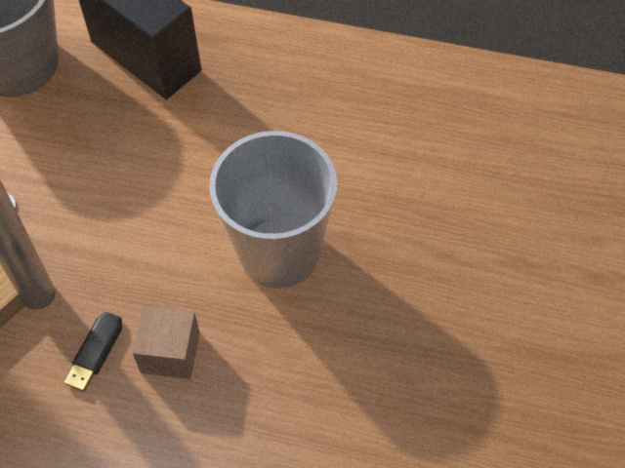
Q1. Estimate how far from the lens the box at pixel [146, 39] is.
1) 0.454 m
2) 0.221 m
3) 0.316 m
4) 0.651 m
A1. 4)

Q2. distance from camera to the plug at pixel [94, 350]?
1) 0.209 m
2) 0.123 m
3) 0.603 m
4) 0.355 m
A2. 3)

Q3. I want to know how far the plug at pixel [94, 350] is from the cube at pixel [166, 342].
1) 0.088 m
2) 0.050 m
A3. 2)

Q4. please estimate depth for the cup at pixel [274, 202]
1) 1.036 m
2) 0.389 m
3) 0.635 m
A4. 3)

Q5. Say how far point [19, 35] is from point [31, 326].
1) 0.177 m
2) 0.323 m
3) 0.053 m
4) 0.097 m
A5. 1)

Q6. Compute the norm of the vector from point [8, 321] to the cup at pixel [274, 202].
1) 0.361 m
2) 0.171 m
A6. 2)

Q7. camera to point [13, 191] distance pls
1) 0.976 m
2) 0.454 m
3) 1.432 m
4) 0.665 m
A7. 4)

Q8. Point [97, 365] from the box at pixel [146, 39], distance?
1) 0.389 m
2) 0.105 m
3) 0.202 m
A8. 3)

